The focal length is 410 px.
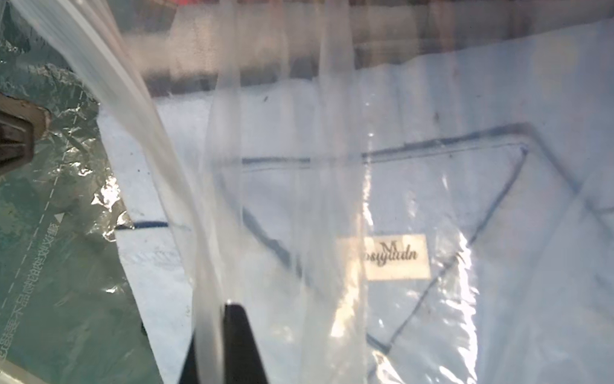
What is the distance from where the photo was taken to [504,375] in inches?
7.29

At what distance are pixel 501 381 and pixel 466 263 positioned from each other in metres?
0.045

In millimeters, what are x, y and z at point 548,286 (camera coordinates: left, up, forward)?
(-81, -29, 174)

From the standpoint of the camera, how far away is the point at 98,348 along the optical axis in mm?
290

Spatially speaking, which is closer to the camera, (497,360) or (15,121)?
(15,121)

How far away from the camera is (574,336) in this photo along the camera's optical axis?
0.178 meters

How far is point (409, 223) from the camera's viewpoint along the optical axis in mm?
174

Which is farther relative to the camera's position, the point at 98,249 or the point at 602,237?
the point at 98,249

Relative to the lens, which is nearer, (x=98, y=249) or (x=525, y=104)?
(x=525, y=104)

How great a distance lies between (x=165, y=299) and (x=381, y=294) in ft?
0.429

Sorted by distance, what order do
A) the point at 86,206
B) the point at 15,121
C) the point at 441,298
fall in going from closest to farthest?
1. the point at 15,121
2. the point at 441,298
3. the point at 86,206

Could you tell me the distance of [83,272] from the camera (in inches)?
10.80

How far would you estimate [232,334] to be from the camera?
3.43 inches

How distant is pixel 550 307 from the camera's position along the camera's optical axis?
17.6cm

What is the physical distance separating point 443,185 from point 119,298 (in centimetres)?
22.3

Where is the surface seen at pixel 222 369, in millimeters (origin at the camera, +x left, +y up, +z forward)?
(16, -30, 79)

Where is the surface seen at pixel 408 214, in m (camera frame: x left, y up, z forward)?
(-0.036, -0.007, 0.173)

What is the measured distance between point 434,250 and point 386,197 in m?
0.025

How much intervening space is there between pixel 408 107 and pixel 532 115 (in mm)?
39

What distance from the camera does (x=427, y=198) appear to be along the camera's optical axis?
170mm

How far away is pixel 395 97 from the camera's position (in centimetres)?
16.5

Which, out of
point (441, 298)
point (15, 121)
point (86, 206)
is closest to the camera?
point (15, 121)
